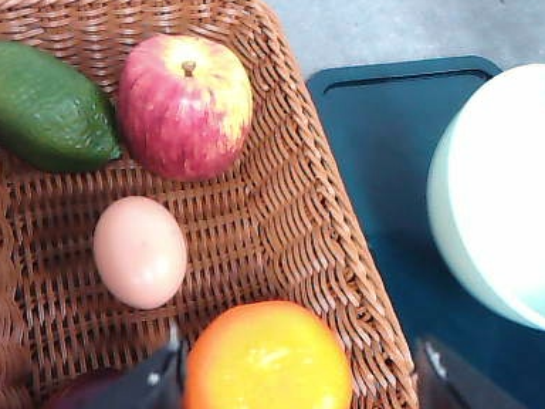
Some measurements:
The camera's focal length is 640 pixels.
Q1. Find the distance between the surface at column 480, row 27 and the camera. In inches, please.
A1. 20 in

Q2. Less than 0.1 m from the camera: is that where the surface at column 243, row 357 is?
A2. no

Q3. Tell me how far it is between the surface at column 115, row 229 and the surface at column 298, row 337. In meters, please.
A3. 0.10 m

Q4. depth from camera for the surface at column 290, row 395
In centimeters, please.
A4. 27 cm

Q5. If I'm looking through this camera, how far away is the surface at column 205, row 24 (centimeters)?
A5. 39 cm

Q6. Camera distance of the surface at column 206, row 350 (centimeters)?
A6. 29 cm

